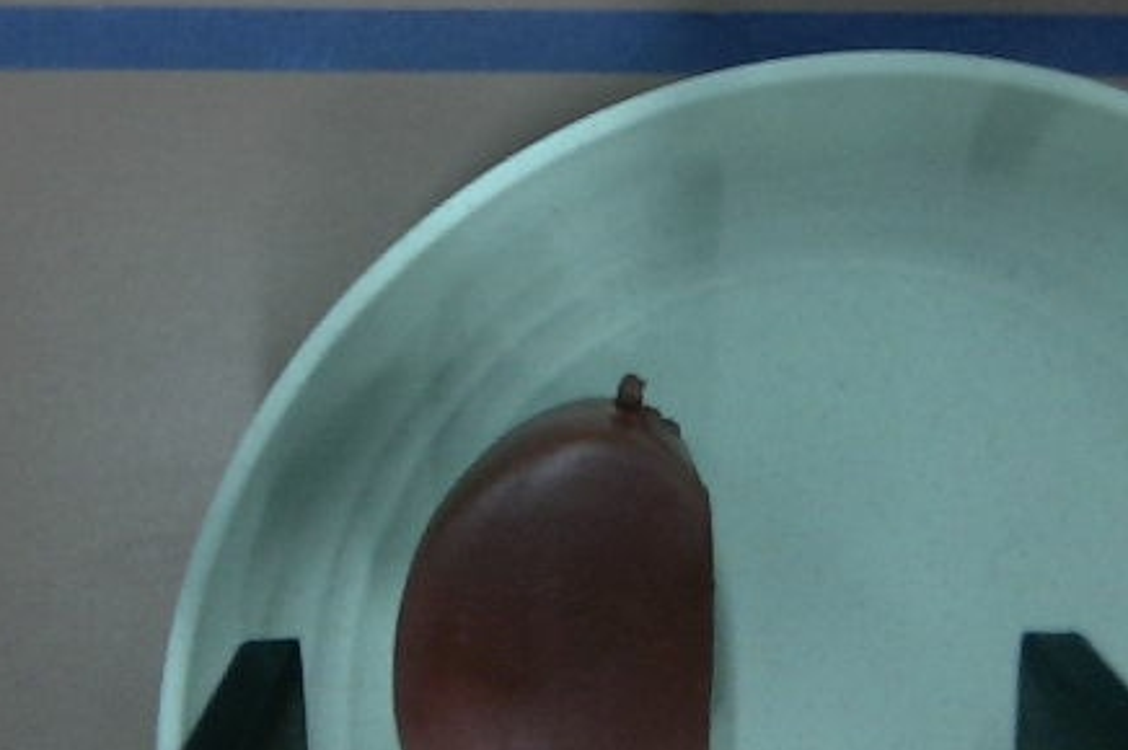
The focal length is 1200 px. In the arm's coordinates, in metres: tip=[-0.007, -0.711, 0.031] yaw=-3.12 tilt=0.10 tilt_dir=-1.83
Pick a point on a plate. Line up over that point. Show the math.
Plate: pixel (1010, 355)
Going straight down, the gripper lands at: (653, 665)
Gap right in the image ≈ 0.059 m
Gap up in the image ≈ 0.039 m
Image right, in the arm's axes = (cos(yaw), sin(yaw)) = (cos(-3.12), sin(-3.12)) = (-1.000, -0.022)
Image up, in the arm's axes = (-sin(yaw), cos(yaw)) = (0.022, -1.000)
Move = gap right * image right + gap up * image up = 0.059 * (-1.000, -0.022) + 0.039 * (0.022, -1.000) = (-0.058, -0.040) m
Target = tip + move = (-0.007, -0.711) + (-0.058, -0.040) = (-0.065, -0.751) m
Distance to move = sqrt((-0.058)^2 + (-0.040)^2) = 0.070 m
Lined up before the move (within 0.02 m)? 0.070 >= 0.02, so no
